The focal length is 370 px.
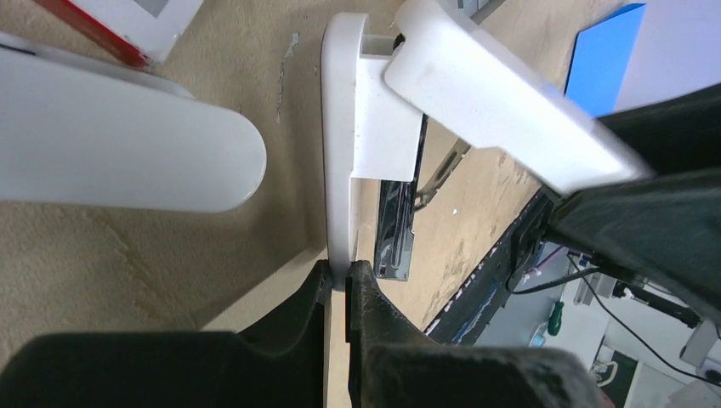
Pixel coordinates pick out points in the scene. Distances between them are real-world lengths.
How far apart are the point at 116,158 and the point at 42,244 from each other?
4.7 cm

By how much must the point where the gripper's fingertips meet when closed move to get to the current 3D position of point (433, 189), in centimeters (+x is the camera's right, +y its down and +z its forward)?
(5.1, -3.6, 8.6)

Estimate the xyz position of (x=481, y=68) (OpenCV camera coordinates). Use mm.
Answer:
(27, -33, 86)

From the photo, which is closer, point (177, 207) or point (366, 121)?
point (177, 207)

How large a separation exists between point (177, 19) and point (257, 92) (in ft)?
0.128

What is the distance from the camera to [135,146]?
63mm

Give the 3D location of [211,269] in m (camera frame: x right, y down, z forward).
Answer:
(-0.054, 0.022, 0.127)

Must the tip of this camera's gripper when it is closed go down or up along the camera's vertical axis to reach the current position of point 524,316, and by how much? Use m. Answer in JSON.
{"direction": "down", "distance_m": 0.156}

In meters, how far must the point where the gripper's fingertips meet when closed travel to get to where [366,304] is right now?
0.052

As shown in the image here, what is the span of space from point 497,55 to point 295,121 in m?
0.074

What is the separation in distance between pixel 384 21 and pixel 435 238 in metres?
0.154

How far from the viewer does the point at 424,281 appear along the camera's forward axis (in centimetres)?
27.3

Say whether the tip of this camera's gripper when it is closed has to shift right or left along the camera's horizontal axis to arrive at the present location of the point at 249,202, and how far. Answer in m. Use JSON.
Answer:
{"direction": "left", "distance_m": 0.034}

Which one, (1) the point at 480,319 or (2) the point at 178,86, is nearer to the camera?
(2) the point at 178,86

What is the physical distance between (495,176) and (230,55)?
259 mm

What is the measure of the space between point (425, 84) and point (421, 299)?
215 millimetres

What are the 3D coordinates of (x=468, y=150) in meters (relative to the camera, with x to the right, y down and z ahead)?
(0.073, -0.041, 0.258)

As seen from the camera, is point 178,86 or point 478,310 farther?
point 478,310

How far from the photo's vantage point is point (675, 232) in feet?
0.329

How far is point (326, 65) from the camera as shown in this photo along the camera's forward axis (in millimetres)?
90

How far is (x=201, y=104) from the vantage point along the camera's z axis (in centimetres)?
6.9

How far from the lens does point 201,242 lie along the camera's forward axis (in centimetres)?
12.0

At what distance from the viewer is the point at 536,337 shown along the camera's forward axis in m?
0.767

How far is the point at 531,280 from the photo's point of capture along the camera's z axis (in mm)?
538

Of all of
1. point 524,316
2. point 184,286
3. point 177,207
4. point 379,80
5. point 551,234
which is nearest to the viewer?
point 177,207

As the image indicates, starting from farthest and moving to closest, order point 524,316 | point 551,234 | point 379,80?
point 524,316 → point 551,234 → point 379,80

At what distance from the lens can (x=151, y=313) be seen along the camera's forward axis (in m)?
0.115
